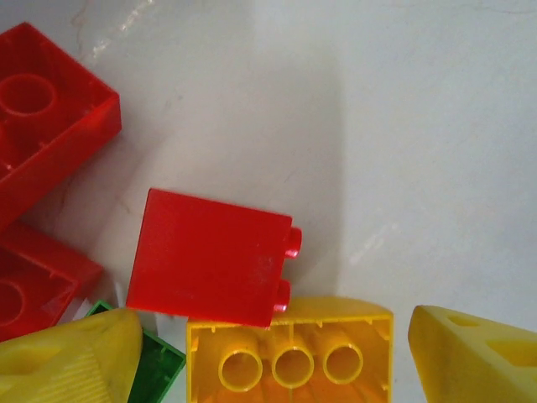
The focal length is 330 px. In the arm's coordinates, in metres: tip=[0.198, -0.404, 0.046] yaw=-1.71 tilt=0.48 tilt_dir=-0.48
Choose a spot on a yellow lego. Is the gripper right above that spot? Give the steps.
Yellow lego: at (323, 352)
Where the gripper would land: (274, 323)
Error right in the image ≈ 0.015 m
Error up in the image ≈ -0.010 m
Image right, in the arm's axes = (cos(yaw), sin(yaw)) = (cos(-1.71), sin(-1.71)) = (-0.139, -0.990)
Image up, in the arm's axes = (-sin(yaw), cos(yaw)) = (0.990, -0.139)
Move = error right · image right + error up · image up = 0.015 · (-0.139, -0.990) + (-0.010) · (0.990, -0.139) = (-0.012, -0.013) m
Goal = tip + move = (0.198, -0.404) + (-0.012, -0.013) = (0.186, -0.417) m
Distance to move = √((-0.012)² + (-0.013)²) = 0.018 m
Lined up (within 0.02 m)? 0.018 < 0.02, so yes
